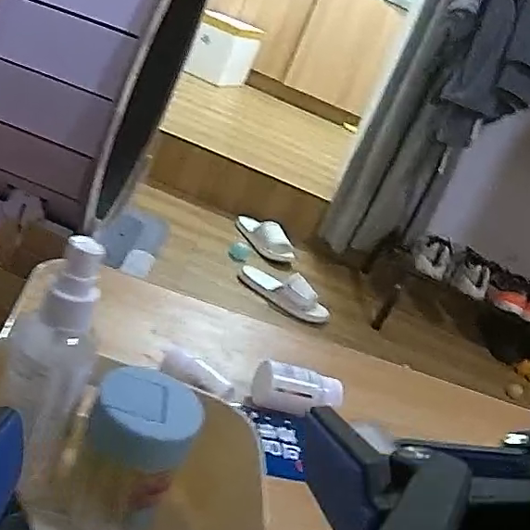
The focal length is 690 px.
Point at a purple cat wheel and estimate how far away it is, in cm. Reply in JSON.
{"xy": [96, 14], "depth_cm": 109.0}
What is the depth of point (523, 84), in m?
1.655
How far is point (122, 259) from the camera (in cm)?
173.8
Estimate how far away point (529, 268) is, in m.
2.131
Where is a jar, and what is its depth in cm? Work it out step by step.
Position in the image: (143, 423)
Opposite edges: (83, 434), (176, 470)
Size in the image = √((176 - 83)² + (470 - 434)²) = 100 px
Real size ≈ 4.3 cm
Depth = focal length · real size / size in the image = 690 · 4.3 / 100 = 29.7 cm
